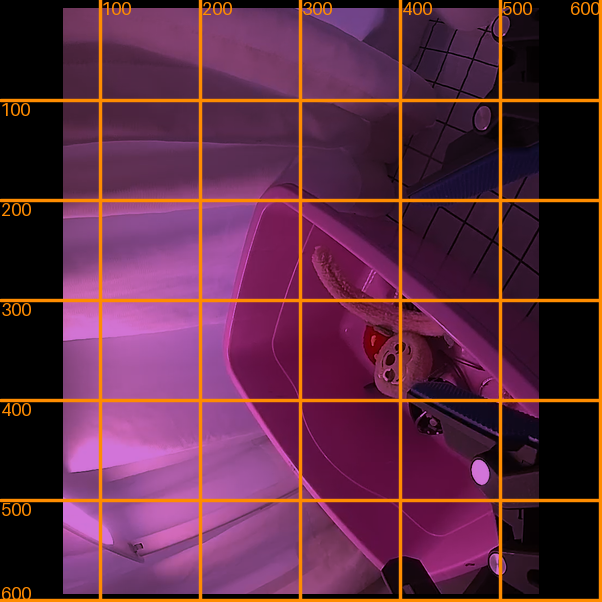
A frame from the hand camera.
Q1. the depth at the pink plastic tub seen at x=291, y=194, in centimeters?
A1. About 27.1 cm

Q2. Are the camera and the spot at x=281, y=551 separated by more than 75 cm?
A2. No

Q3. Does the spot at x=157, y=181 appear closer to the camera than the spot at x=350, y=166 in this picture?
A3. Yes

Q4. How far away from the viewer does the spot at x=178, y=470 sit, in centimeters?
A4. About 56.7 cm

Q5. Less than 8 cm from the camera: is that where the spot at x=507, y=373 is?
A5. No

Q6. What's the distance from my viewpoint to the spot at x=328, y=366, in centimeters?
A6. About 45.7 cm

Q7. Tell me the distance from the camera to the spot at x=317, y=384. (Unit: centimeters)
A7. About 42.8 cm

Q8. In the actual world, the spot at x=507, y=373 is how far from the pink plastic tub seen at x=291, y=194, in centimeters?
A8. About 21.1 cm

